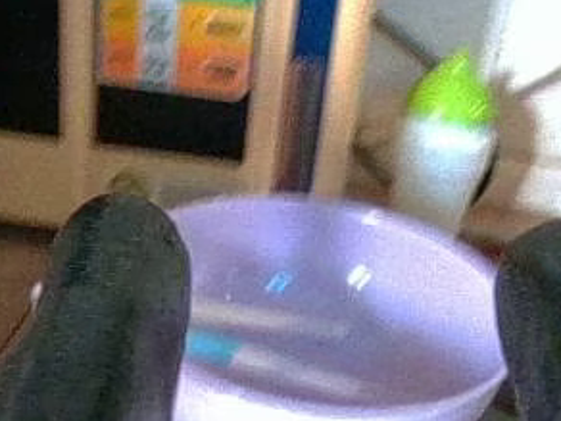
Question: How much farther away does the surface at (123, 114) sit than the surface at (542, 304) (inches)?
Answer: about 10.2 inches

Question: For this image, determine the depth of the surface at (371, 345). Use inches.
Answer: about 12.1 inches

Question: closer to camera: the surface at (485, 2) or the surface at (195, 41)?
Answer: the surface at (195, 41)

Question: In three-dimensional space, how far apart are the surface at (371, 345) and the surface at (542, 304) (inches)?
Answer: about 8.8 inches

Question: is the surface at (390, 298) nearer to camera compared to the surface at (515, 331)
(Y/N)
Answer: N

